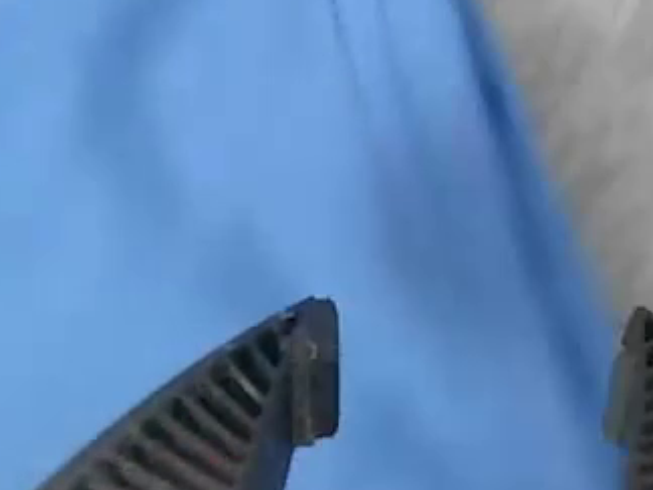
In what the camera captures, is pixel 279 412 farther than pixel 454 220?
No

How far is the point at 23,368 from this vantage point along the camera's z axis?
17.6 cm

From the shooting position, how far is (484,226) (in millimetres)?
169

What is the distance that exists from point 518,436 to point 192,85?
92mm

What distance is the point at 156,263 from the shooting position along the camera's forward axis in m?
0.171

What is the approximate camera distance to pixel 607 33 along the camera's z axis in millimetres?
161

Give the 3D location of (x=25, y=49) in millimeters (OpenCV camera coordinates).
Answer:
(-52, -34, 162)

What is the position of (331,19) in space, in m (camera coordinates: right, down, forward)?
(0.001, -0.040, 0.161)

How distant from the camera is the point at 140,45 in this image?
162 millimetres

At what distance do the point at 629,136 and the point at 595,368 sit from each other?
0.045 metres

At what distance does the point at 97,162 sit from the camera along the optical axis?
0.167 metres

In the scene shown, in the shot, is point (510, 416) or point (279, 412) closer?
point (279, 412)

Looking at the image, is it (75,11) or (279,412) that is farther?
(75,11)

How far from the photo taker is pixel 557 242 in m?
0.168

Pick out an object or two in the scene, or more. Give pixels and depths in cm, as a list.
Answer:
- blue shirt (85, 222): 17.0 cm

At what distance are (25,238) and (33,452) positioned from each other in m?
0.041

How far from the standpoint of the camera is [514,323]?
174 millimetres
